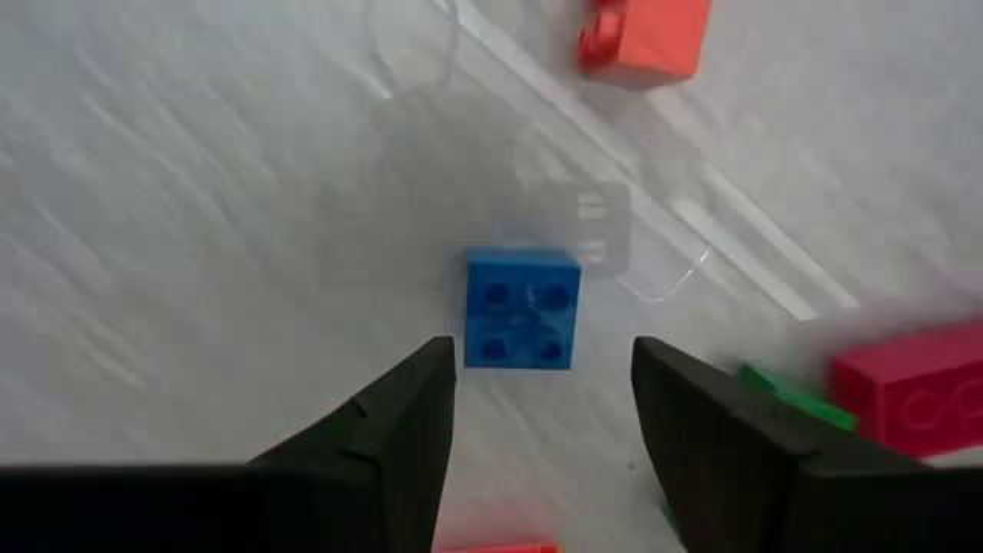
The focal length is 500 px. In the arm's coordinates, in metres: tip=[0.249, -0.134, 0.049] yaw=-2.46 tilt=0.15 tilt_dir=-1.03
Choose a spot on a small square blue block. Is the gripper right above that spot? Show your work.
Small square blue block: pixel (522, 309)
Where the gripper would land: (525, 312)
Gap right in the image ≈ 0.000 m
Gap up in the image ≈ 0.001 m
Image right, in the arm's axes = (cos(yaw), sin(yaw)) = (cos(-2.46), sin(-2.46)) = (-0.777, -0.630)
Image up, in the arm's axes = (-sin(yaw), cos(yaw)) = (0.630, -0.777)
Move = gap right × image right + gap up × image up = 0.000 × (-0.777, -0.630) + 0.001 × (0.630, -0.777) = (0.001, -0.001) m
New position = tip + move = (0.249, -0.134) + (0.001, -0.001) = (0.250, -0.135) m
Length of the move = √(0.001² + (-0.001)²) = 0.001 m
Lined up (within 0.02 m)? 0.001 < 0.02, so yes
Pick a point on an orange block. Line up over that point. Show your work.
Orange block: pixel (647, 34)
Where the gripper would land: (525, 312)
Gap right in the image ≈ 0.027 m
Gap up in the image ≈ 0.073 m
Image right, in the arm's axes = (cos(yaw), sin(yaw)) = (cos(-2.46), sin(-2.46)) = (-0.777, -0.630)
Image up, in the arm's axes = (-sin(yaw), cos(yaw)) = (0.630, -0.777)
Move = gap right × image right + gap up × image up = 0.027 × (-0.777, -0.630) + 0.073 × (0.630, -0.777) = (0.025, -0.074) m
New position = tip + move = (0.249, -0.134) + (0.025, -0.074) = (0.274, -0.208) m
Length of the move = √(0.025² + (-0.074)²) = 0.078 m
Lined up before moving (within 0.02 m)? 0.078 ≥ 0.02, so no
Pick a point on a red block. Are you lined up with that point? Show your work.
Red block: pixel (922, 403)
Where the gripper would land: (525, 312)
Gap right in the image ≈ 0.125 m
Gap up in the image ≈ -0.030 m
Image right, in the arm's axes = (cos(yaw), sin(yaw)) = (cos(-2.46), sin(-2.46)) = (-0.777, -0.630)
Image up, in the arm's axes = (-sin(yaw), cos(yaw)) = (0.630, -0.777)
Move = gap right × image right + gap up × image up = 0.125 × (-0.777, -0.630) + (-0.030) × (0.630, -0.777) = (-0.116, -0.055) m
New position = tip + move = (0.249, -0.134) + (-0.116, -0.055) = (0.133, -0.189) m
Length of the move = √((-0.116)² + (-0.055)²) = 0.128 m
Lined up (within 0.02 m)? 0.128 ≥ 0.02, so no
